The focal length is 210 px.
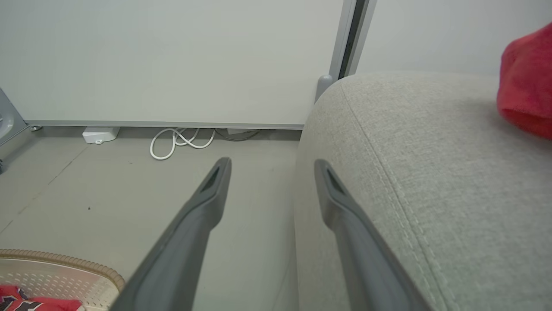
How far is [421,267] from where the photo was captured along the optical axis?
110mm

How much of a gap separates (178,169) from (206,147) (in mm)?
120

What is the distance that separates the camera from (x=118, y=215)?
0.493m

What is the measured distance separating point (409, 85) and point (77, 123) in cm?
88.6

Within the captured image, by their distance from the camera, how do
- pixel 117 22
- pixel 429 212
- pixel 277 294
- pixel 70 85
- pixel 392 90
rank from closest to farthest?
pixel 429 212
pixel 392 90
pixel 277 294
pixel 117 22
pixel 70 85

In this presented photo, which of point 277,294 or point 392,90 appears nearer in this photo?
point 392,90

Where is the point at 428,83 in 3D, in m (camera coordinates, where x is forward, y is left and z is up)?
(0.245, -0.185, 0.086)

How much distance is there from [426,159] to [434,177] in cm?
1.8

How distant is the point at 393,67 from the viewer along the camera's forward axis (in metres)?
0.568

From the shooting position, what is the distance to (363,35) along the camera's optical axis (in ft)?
1.692

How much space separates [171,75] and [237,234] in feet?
1.471

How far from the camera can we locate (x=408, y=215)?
13.1cm

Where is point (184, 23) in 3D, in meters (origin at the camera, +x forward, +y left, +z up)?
(0.485, 0.210, 0.307)

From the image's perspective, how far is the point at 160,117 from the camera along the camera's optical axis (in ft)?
2.114

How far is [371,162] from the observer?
0.175 m

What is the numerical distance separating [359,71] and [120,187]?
71.9 cm

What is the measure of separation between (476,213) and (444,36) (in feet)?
1.986

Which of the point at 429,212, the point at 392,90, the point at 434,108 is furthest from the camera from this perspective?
the point at 392,90

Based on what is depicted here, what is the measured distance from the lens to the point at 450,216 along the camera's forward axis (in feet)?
0.389

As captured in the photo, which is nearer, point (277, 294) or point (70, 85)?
point (277, 294)

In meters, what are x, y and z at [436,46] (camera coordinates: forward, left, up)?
(0.527, -0.421, 0.281)

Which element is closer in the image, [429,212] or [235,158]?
[429,212]

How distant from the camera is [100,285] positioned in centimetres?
27.4
